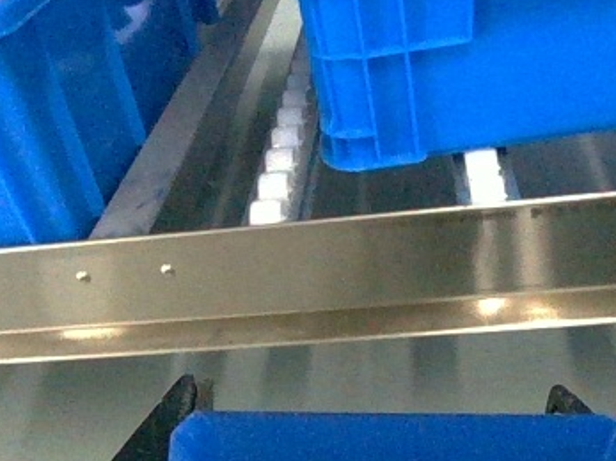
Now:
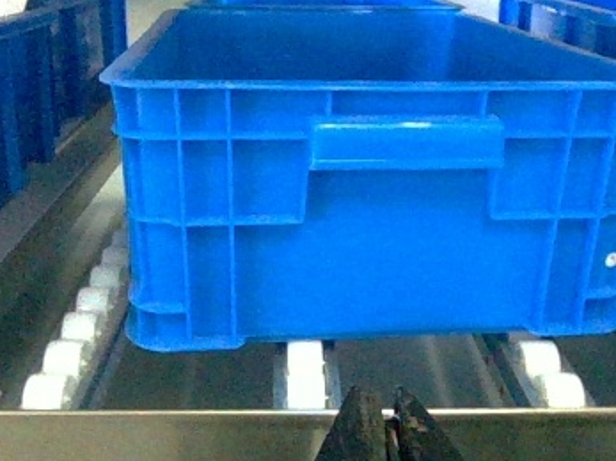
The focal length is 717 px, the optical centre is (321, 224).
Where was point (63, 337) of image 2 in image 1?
[268, 170]
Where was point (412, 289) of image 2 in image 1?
[579, 91]
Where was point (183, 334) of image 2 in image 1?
[373, 154]
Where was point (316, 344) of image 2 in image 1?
[491, 152]
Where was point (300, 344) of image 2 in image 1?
[476, 153]
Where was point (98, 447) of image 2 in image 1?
[323, 250]
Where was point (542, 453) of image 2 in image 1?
out of view
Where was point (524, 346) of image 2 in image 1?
out of view
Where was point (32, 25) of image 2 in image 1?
out of view
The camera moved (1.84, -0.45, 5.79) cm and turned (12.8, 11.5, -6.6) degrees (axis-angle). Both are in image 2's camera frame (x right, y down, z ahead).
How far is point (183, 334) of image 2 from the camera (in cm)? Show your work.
Match in image 1: (373, 154)
Lens distortion: small
Corrected for the turn = (373, 154) rotated by (-12.8, -11.5, 6.6) degrees = (227, 313)
Parallax in x = 227 - 183 = 44 px
Pixels from centre = 227 - 321 = -94 px
Depth = (focal length * move right - pixels from centre * move ahead) / parallax = (717 * 1.84 - (-94) * 5.79) / 44 = (1319.28 - (-544.26)) / 44 = 1863.54 / 44 = 42.4 cm
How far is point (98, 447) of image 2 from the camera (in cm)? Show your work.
Match in image 1: (323, 250)
Lens distortion: small
Corrected for the turn = (323, 250) rotated by (-12.8, -11.5, 6.6) degrees = (162, 408)
Parallax in x = 162 - 98 = 64 px
Pixels from centre = 162 - 321 = -159 px
Depth = (focal length * move right - pixels from centre * move ahead) / parallax = (717 * 1.84 - (-159) * 5.79) / 64 = (1319.28 - (-920.61)) / 64 = 2239.89 / 64 = 35.0 cm
